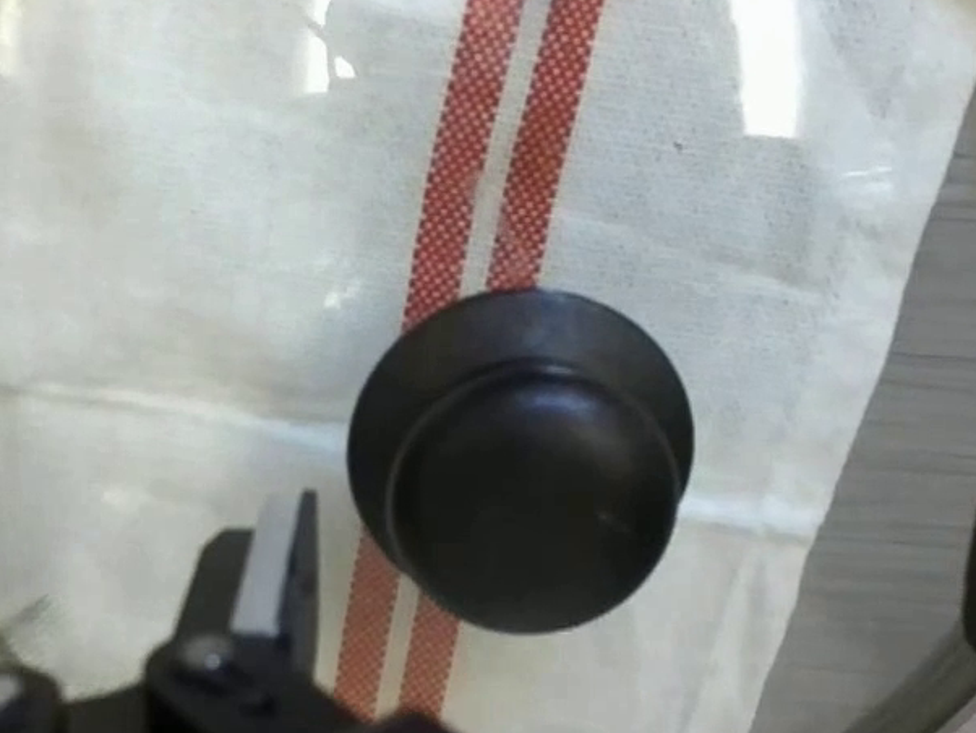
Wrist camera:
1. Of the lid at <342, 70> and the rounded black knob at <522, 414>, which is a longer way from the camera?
the lid
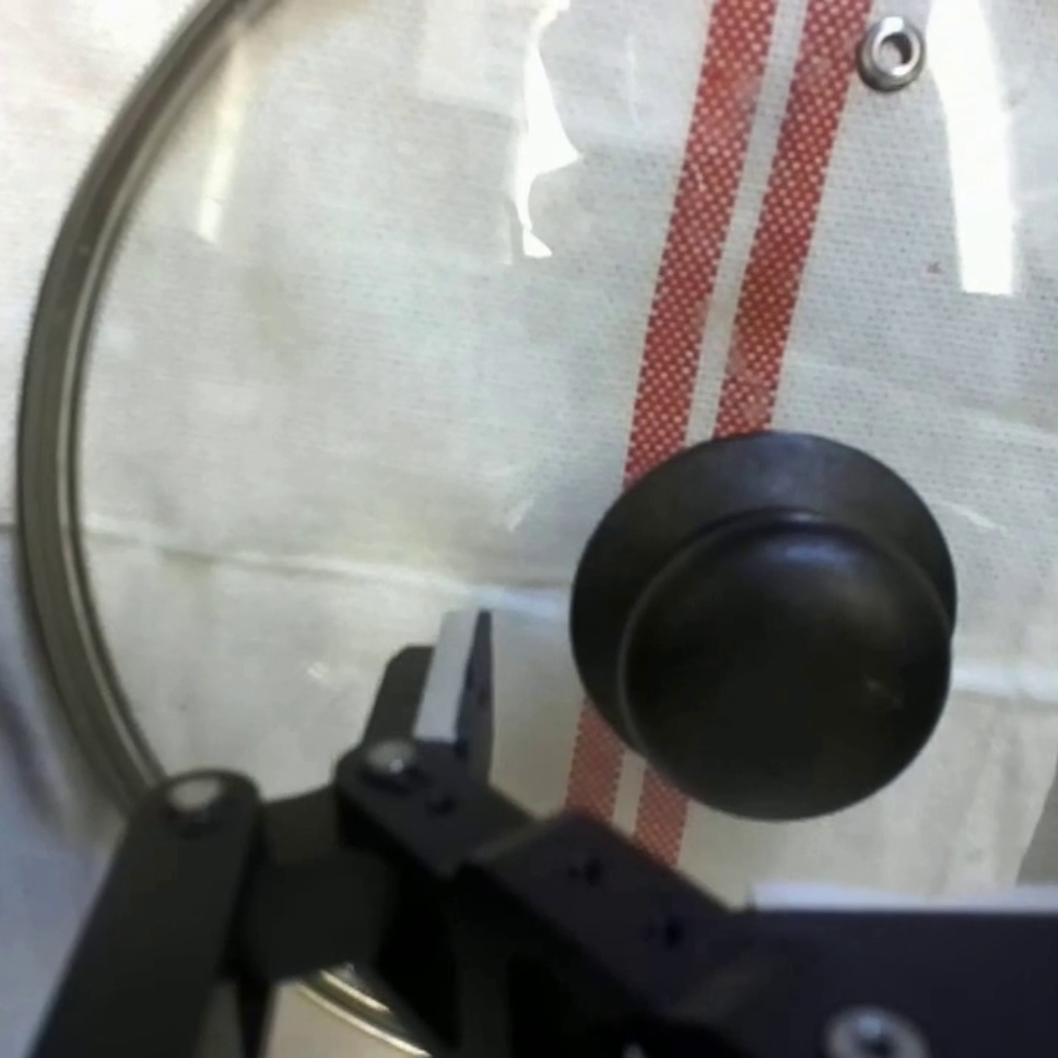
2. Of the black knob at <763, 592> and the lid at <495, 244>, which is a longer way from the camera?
the lid
